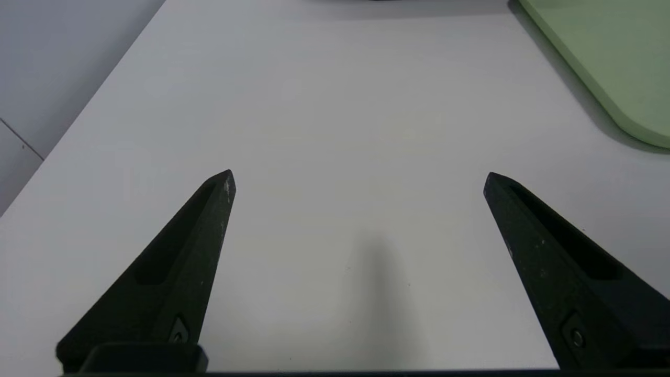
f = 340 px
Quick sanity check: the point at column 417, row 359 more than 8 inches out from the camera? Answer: no
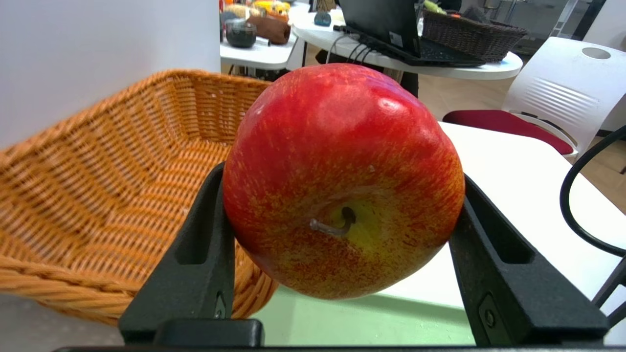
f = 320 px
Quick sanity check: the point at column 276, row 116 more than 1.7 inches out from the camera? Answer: yes
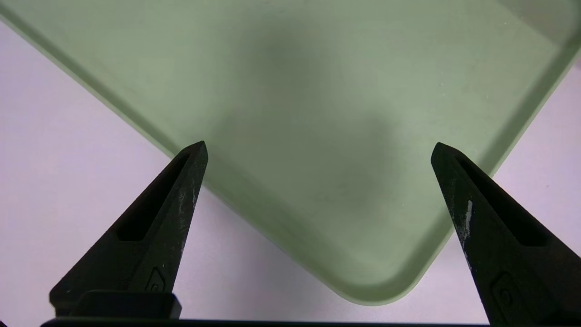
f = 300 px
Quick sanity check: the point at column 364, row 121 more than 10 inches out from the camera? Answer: no
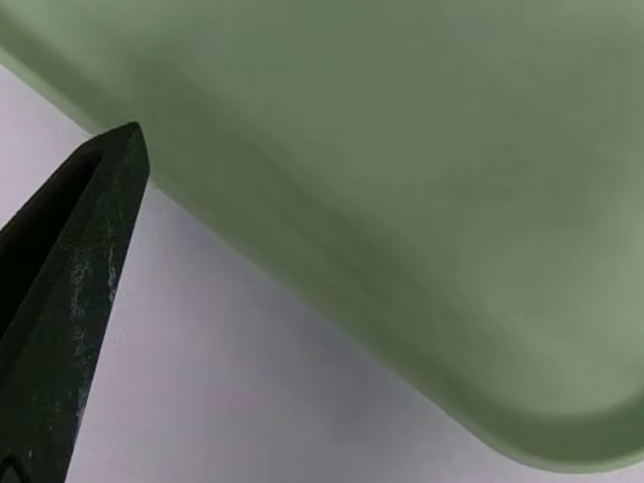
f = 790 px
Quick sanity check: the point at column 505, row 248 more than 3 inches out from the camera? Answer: yes
